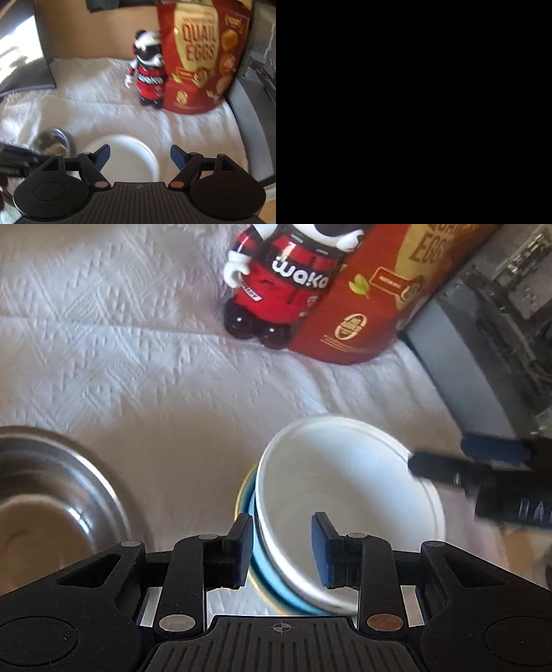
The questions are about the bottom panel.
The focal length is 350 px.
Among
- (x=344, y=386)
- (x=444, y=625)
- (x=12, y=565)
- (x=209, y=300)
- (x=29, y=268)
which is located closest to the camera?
(x=444, y=625)

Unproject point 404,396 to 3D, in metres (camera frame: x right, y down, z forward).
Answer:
(0.193, -0.076, 0.503)

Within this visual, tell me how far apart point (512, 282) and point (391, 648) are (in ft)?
1.886

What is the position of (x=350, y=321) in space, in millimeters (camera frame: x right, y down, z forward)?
(90, -152, 400)

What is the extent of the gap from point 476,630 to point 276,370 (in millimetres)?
388

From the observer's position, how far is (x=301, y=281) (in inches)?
13.18

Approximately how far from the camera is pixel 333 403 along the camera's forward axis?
0.434m

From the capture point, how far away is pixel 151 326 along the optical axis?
34.9cm

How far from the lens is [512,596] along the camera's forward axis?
60 millimetres

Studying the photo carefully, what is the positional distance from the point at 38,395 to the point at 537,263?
2.110 ft

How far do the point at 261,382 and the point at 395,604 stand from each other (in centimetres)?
35.1

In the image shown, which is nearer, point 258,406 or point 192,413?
point 192,413

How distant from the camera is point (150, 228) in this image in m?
0.327

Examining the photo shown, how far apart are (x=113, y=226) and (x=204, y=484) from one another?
0.975 ft

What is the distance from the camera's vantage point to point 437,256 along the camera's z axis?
328 mm

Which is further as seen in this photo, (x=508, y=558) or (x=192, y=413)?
(x=508, y=558)

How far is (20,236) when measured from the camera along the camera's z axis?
243 mm

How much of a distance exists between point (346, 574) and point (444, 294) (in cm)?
58.7

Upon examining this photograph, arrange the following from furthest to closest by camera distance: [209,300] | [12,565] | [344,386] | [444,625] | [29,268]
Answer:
1. [344,386]
2. [209,300]
3. [29,268]
4. [12,565]
5. [444,625]

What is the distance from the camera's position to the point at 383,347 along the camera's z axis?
48.5 cm

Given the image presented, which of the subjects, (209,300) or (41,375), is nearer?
(41,375)

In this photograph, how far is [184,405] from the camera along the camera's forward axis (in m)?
0.338

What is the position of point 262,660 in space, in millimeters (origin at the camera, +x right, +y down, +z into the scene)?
(-2, 37, 53)
